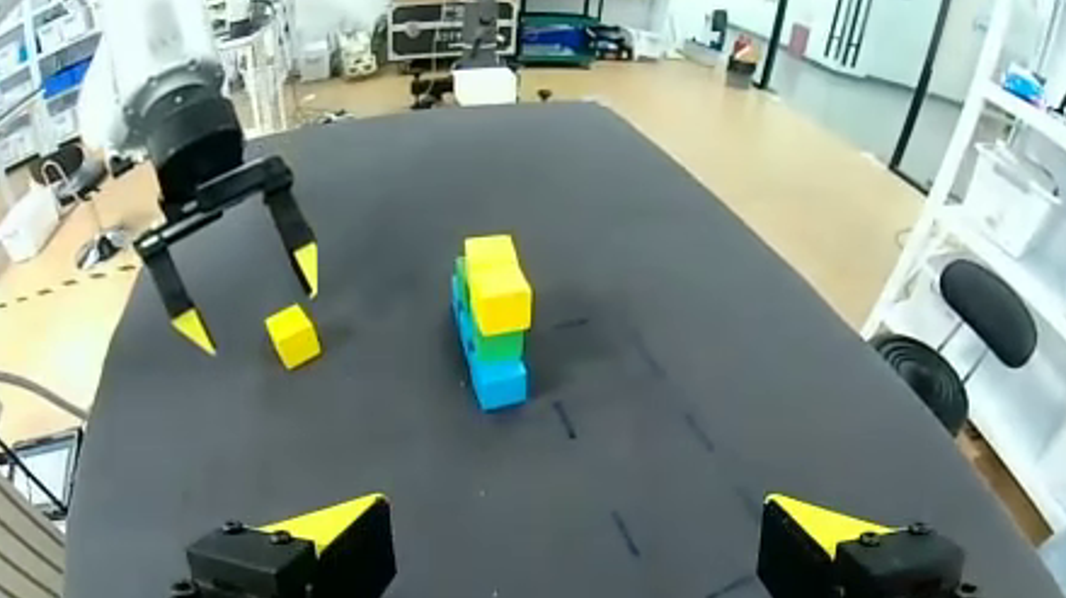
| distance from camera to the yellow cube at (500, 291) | 0.290 m |
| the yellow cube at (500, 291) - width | 0.037 m |
